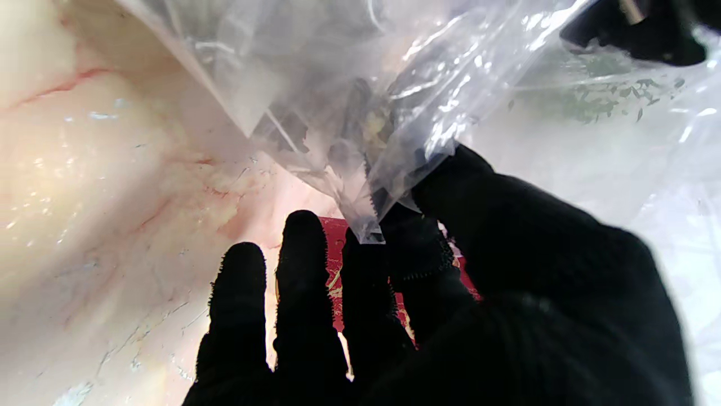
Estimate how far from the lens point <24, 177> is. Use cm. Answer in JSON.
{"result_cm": 12.0}
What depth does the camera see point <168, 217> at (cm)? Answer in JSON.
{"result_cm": 17.8}
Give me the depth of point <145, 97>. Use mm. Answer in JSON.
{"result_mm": 161}
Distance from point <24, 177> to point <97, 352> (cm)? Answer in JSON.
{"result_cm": 8.9}
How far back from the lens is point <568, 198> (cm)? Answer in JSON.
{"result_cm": 49.4}
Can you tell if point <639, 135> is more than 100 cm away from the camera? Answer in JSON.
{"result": false}
